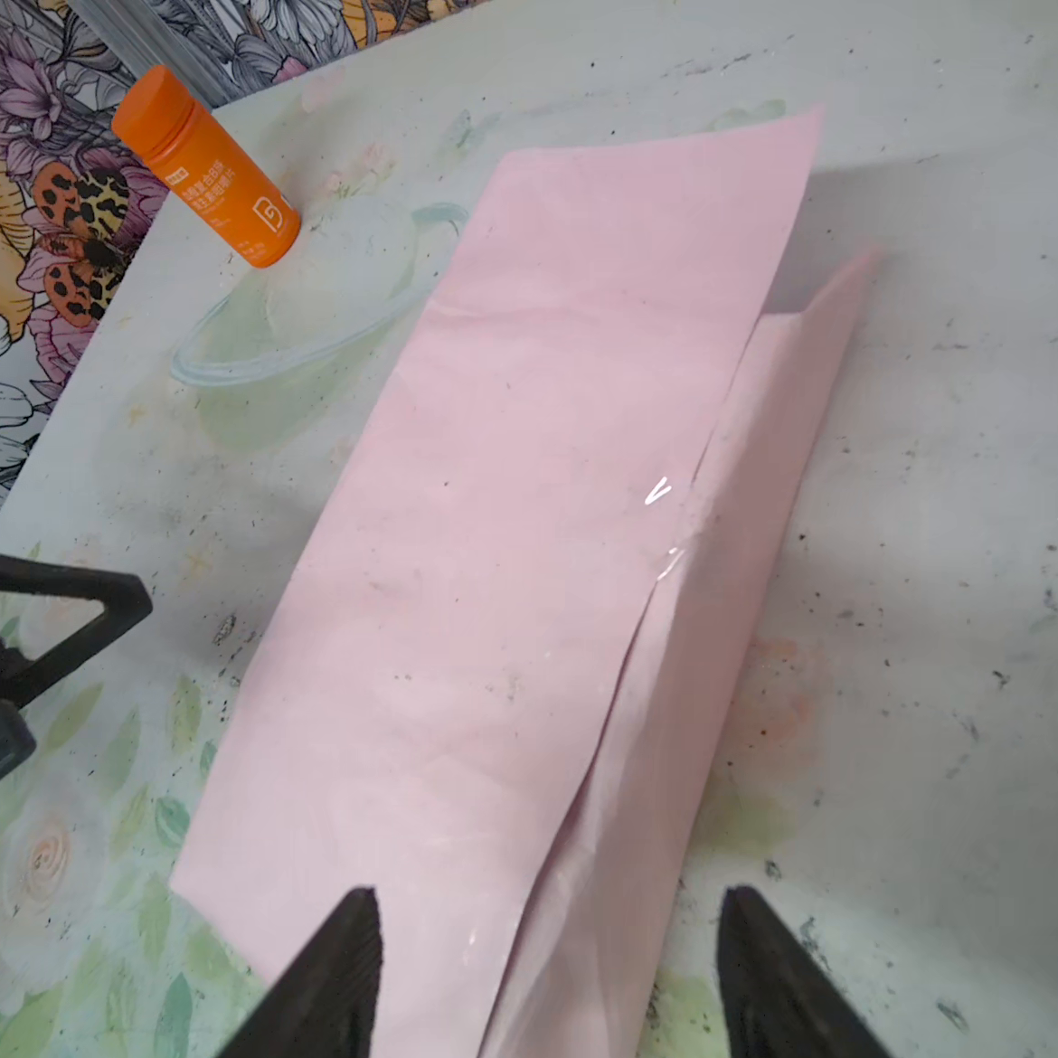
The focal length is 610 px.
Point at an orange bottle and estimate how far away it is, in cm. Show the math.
Pixel: (164, 122)
Opposite edges: (180, 197), (235, 143)
Size in the image = √((235 − 180)² + (197 − 143)²) = 77 px
Physical size ≈ 5.0 cm
Distance = focal length × physical size / size in the image = 610 × 5.0 / 77 = 39.6 cm
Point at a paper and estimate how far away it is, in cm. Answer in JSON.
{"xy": [411, 736], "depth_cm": 16.1}
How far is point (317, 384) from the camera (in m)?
0.38
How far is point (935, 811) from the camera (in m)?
0.17
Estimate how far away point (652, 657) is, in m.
0.14
